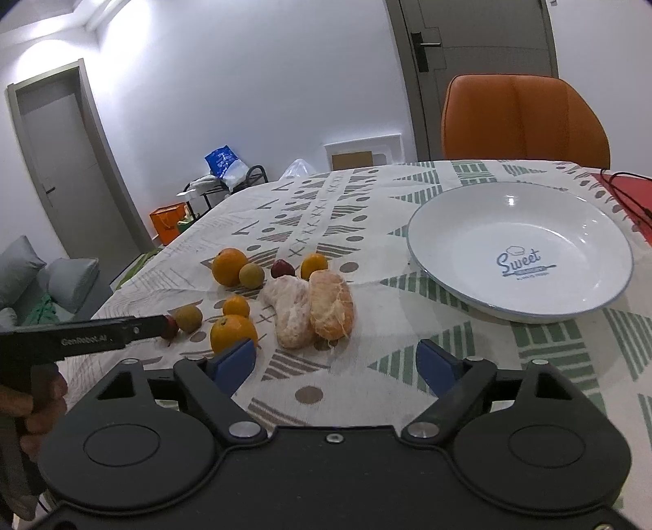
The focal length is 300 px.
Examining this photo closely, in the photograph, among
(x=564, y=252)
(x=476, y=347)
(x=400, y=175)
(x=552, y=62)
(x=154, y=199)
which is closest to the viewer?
(x=476, y=347)

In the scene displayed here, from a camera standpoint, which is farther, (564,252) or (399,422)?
(564,252)

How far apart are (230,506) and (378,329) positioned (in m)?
0.19

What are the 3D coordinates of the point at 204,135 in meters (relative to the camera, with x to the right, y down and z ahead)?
(-0.941, -0.964, 1.904)

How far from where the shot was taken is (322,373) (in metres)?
0.20

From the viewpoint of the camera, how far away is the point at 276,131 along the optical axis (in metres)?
1.77

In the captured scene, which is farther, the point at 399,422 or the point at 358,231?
the point at 358,231

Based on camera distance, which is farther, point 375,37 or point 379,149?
point 379,149

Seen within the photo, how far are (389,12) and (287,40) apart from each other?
610 millimetres

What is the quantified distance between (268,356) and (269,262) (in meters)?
0.14

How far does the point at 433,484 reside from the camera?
0.133 ft

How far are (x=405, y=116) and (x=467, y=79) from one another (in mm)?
983

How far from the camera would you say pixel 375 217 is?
36.1cm

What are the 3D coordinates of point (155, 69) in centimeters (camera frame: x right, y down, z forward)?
(-134.4, -150.3, 162.0)

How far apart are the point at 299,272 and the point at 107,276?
105.95 inches

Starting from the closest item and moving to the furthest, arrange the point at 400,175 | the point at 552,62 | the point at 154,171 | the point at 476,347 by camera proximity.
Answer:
the point at 476,347
the point at 400,175
the point at 552,62
the point at 154,171

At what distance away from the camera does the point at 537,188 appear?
27.0cm

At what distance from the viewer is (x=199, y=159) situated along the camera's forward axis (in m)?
2.02

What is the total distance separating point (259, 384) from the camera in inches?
8.01

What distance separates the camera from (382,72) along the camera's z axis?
1.39 m

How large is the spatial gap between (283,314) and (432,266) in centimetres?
12.4

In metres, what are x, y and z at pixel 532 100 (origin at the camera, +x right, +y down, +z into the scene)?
(0.510, -0.437, 0.570)

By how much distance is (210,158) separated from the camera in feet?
5.76
